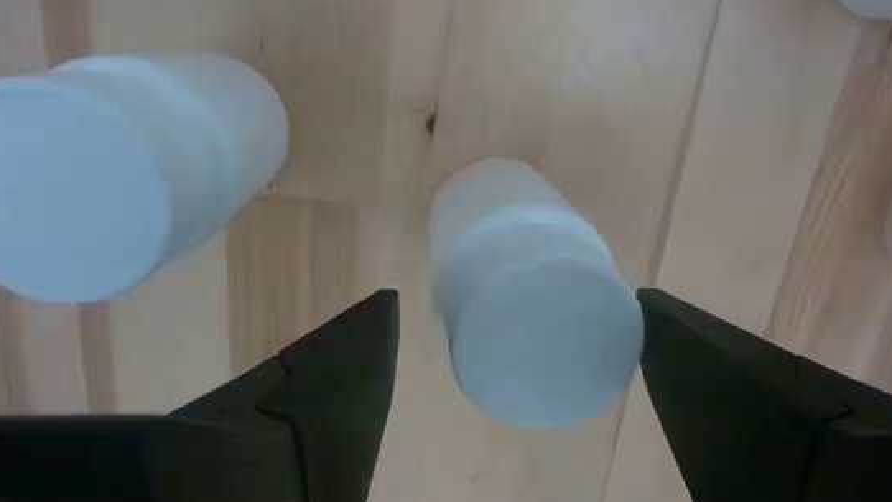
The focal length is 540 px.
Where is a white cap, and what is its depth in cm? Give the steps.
Position in the image: (55, 191)
Edges: (55, 79), (55, 300)
Apparent size = 300 - 79 = 221 px
True size ≈ 3.4 cm
Distance from the camera = focal length × true size / apparent size = 540 × 3.4 / 221 = 8.3 cm
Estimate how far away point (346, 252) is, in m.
0.16
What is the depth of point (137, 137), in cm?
8.0
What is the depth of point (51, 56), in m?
0.14
